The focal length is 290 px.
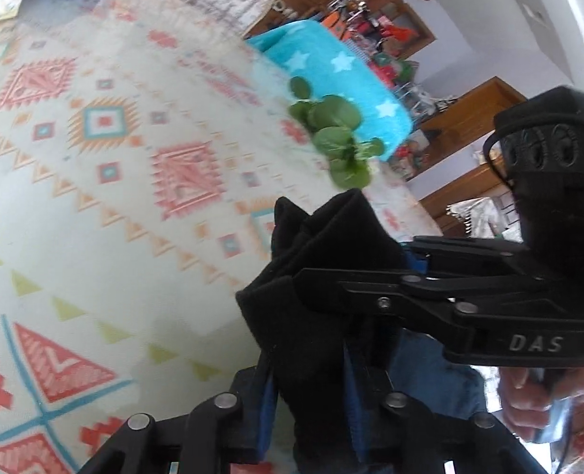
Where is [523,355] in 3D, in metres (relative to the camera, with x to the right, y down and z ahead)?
(0.065, 0.032, 0.058)

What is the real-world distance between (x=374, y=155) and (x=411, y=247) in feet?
1.461

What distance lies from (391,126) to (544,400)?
74.1cm

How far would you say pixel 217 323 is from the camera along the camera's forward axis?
0.187 metres

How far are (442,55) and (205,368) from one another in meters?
5.334

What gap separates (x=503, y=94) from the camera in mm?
2837

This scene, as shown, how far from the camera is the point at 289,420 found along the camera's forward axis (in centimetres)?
18.2

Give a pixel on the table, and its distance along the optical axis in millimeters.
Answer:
[75,186], 156 millimeters

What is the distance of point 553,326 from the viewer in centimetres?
5.4

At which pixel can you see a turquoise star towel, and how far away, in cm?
(341, 73), 64.2 cm

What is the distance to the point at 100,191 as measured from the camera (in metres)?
0.170

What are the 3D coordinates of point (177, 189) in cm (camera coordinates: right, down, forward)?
(-9.2, -4.0, 21.9)

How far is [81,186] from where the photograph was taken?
0.523 ft

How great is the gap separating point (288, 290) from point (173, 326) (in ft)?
0.315

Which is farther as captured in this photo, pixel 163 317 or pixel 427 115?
pixel 427 115

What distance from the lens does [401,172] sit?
10.408ft

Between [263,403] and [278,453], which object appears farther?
[278,453]

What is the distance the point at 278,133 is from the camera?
38.5cm

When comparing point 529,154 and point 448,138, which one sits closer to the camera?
point 529,154
